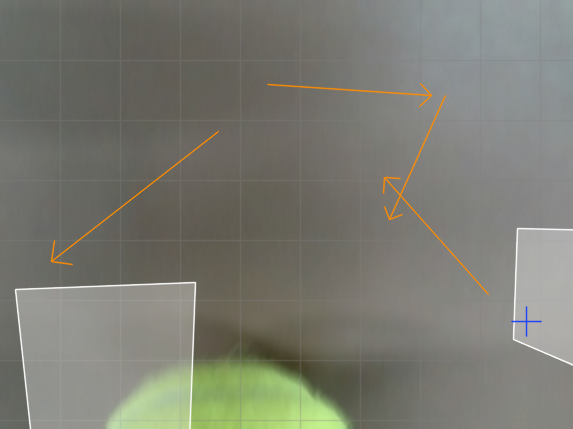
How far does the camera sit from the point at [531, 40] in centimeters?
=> 14.5
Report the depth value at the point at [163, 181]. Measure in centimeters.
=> 15.3
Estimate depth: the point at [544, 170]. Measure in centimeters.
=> 15.2
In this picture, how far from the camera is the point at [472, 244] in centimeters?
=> 15.7
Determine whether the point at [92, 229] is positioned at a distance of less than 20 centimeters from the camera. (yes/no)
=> Yes
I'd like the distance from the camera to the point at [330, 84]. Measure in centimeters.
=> 14.7
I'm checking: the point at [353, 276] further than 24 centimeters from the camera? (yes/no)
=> No
